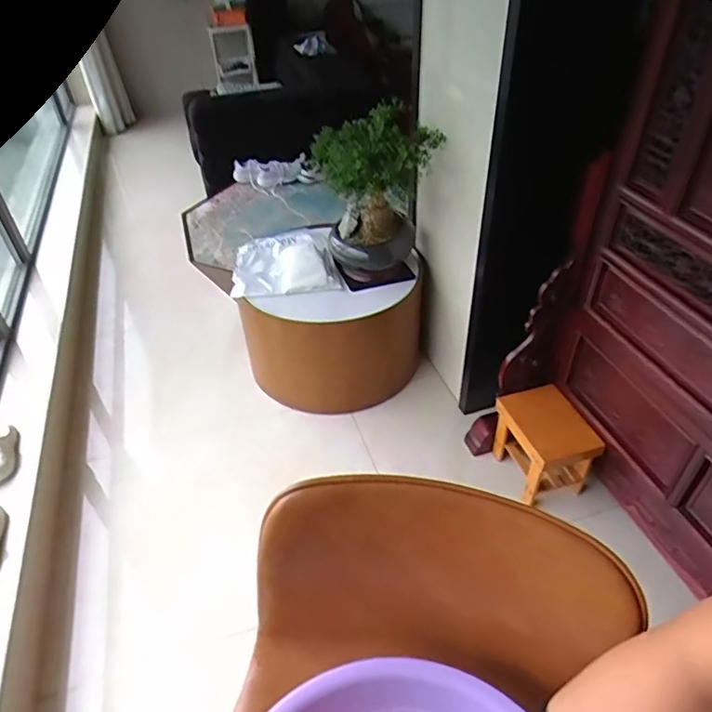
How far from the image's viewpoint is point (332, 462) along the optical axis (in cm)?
232.4

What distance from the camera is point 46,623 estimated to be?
4.763 feet

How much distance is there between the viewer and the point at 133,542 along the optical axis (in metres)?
2.46

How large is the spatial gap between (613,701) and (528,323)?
4.400ft

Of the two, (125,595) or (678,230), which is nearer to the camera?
(678,230)

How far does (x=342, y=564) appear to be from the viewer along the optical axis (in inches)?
19.30

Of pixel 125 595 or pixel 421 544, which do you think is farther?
pixel 125 595

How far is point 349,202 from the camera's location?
1791 mm

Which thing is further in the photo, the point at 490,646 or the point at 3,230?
the point at 3,230

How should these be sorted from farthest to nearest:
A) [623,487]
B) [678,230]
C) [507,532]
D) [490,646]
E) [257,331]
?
[257,331]
[623,487]
[678,230]
[490,646]
[507,532]

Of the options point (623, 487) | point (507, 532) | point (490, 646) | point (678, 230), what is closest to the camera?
point (507, 532)

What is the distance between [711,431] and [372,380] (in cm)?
105.2

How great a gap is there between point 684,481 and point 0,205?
269.4 centimetres

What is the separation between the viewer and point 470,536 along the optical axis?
43.5cm

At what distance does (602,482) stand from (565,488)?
0.359 feet

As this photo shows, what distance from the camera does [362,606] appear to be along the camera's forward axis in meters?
0.53

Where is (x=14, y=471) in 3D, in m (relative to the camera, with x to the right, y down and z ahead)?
(-1.033, 0.350, 1.623)

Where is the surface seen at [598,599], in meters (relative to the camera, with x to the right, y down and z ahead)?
(0.182, 0.184, 0.404)

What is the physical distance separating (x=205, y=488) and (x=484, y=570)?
2.20 metres

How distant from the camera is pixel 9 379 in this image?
2.09 m

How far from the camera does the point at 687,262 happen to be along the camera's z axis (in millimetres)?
1191

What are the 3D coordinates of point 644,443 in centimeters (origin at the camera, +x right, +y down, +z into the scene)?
(77.4, 23.6, 143.9)

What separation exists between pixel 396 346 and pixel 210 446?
1084 mm
